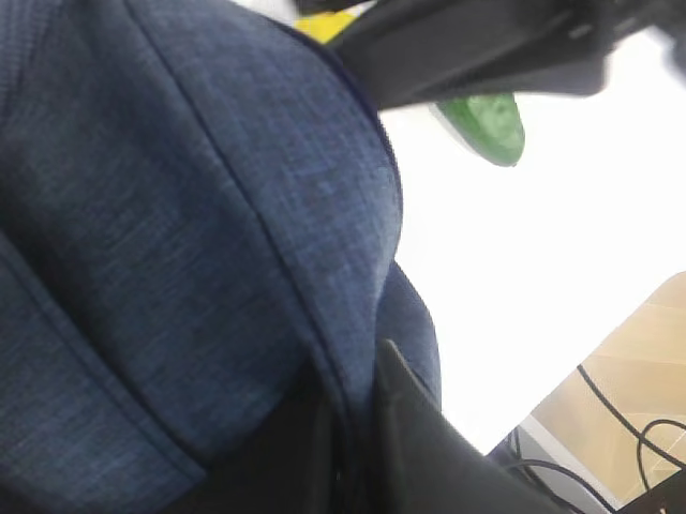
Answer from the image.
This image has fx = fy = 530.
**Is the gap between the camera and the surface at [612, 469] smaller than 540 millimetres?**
no

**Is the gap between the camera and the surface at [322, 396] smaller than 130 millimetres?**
yes

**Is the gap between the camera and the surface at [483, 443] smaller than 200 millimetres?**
no

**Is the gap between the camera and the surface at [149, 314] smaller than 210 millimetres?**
yes

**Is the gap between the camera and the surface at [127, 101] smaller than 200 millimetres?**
yes

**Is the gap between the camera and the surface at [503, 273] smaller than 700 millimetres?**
yes

